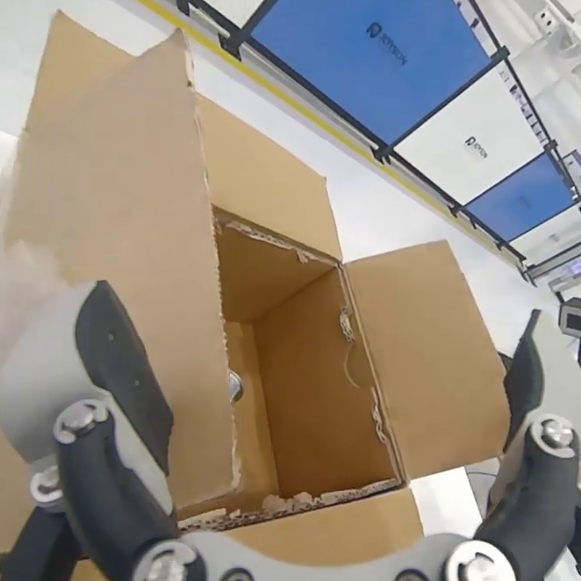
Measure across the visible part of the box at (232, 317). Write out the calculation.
Real span ≈ 37.8 cm
Edges: (17, 147), (428, 473)
Span in the image = √((428 - 17)² + (473 - 147)²) = 525 px
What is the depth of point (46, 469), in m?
0.081
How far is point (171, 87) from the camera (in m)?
0.206
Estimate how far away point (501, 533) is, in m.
0.069
